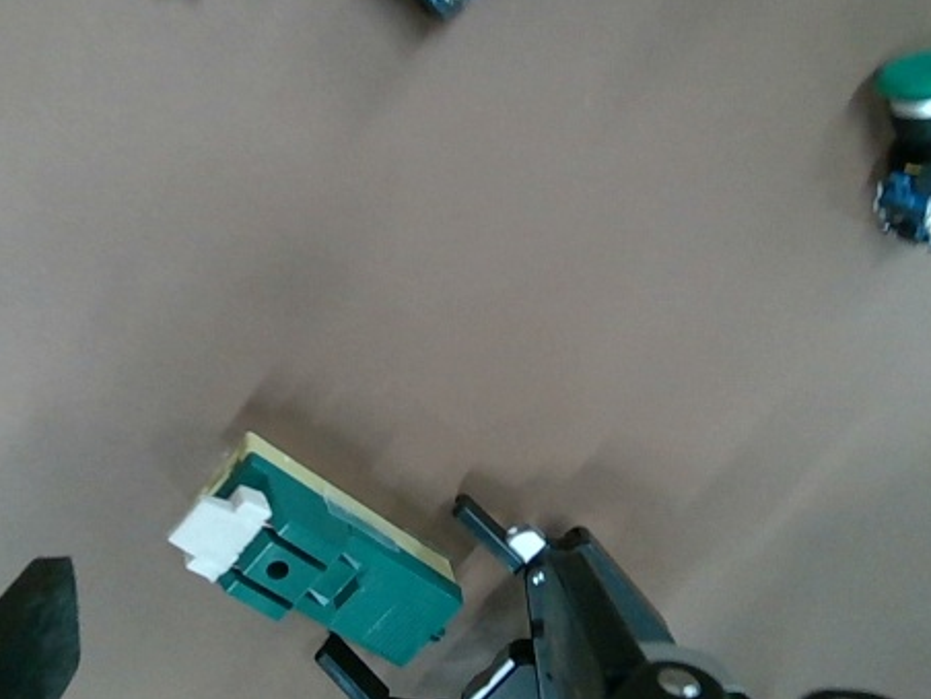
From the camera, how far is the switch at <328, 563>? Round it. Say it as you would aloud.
thirty-one centimetres
